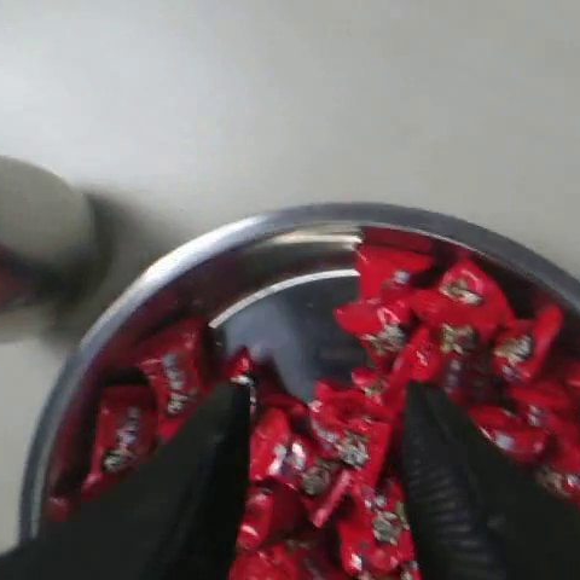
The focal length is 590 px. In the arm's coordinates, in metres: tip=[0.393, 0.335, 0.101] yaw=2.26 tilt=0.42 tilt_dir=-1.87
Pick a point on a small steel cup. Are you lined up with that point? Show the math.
Small steel cup: at (19, 226)
Going straight down, the gripper lands at: (386, 354)
Error right in the picture ≈ -0.114 m
Error up in the picture ≈ 0.041 m
Picture right, in the arm's axes = (cos(yaw), sin(yaw)) = (cos(2.26), sin(2.26)) = (-0.636, 0.772)
Picture up, in the arm's axes = (-sin(yaw), cos(yaw)) = (-0.772, -0.636)
Move = error right * picture right + error up * picture up = -0.114 * (-0.636, 0.772) + 0.041 * (-0.772, -0.636) = (0.041, -0.114) m
Goal = tip + move = (0.393, 0.335) + (0.041, -0.114) = (0.434, 0.221) m
Distance to move = sqrt(0.041^2 + (-0.114)^2) = 0.121 m
Lined up (within 0.02 m)? 0.121 >= 0.02, so no
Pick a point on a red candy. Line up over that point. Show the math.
Red candy: at (127, 423)
Going straight down, the gripper lands at: (386, 354)
Error right in the picture ≈ -0.098 m
Error up in the picture ≈ -0.032 m
Picture right, in the arm's axes = (cos(yaw), sin(yaw)) = (cos(2.26), sin(2.26)) = (-0.636, 0.772)
Picture up, in the arm's axes = (-sin(yaw), cos(yaw)) = (-0.772, -0.636)
Move = error right * picture right + error up * picture up = -0.098 * (-0.636, 0.772) + (-0.032) * (-0.772, -0.636) = (0.087, -0.055) m
Goal = tip + move = (0.393, 0.335) + (0.087, -0.055) = (0.480, 0.280) m
Distance to move = sqrt(0.087^2 + (-0.055)^2) = 0.103 m
Lined up before moving (within 0.02 m)? 0.103 >= 0.02, so no
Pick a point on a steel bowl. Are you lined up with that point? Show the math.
Steel bowl: at (266, 277)
Going straight down, the gripper lands at: (386, 354)
Error right in the picture ≈ -0.049 m
Error up in the picture ≈ 0.025 m
Picture right, in the arm's axes = (cos(yaw), sin(yaw)) = (cos(2.26), sin(2.26)) = (-0.636, 0.772)
Picture up, in the arm's axes = (-sin(yaw), cos(yaw)) = (-0.772, -0.636)
Move = error right * picture right + error up * picture up = -0.049 * (-0.636, 0.772) + 0.025 * (-0.772, -0.636) = (0.012, -0.054) m
Goal = tip + move = (0.393, 0.335) + (0.012, -0.054) = (0.405, 0.281) m
Distance to move = sqrt(0.012^2 + (-0.054)^2) = 0.055 m
Lined up (within 0.02 m)? 0.055 >= 0.02, so no
